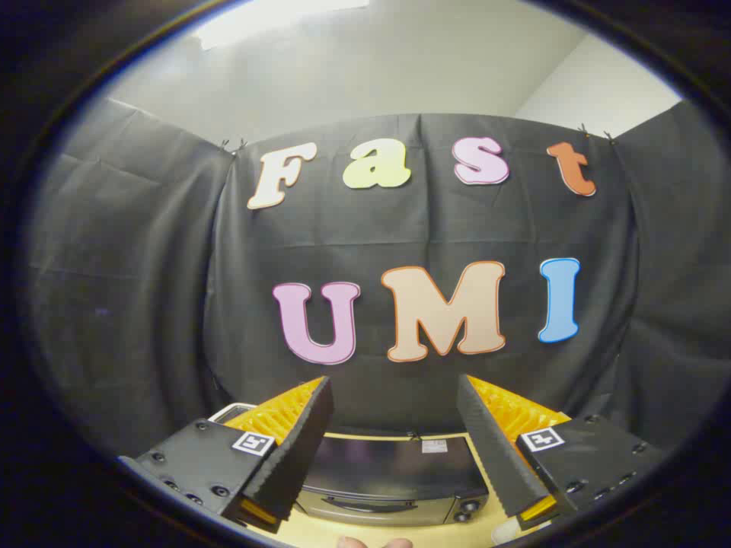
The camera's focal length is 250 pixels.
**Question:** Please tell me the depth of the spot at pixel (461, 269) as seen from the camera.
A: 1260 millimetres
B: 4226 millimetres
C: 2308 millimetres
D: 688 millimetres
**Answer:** D: 688 millimetres

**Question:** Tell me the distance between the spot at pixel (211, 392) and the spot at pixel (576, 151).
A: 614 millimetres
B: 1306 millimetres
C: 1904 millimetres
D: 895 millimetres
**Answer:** C: 1904 millimetres

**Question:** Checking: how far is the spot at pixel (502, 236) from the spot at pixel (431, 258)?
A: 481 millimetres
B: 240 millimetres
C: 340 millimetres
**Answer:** B: 240 millimetres

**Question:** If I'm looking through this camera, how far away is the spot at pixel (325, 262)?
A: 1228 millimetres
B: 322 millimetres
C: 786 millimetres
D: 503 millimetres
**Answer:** C: 786 millimetres

